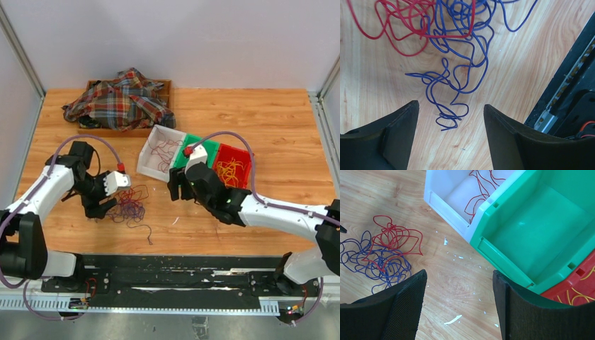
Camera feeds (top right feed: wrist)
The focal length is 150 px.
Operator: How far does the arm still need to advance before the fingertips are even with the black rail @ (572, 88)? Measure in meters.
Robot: 0.055
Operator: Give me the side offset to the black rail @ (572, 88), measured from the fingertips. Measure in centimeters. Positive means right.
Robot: +16.8
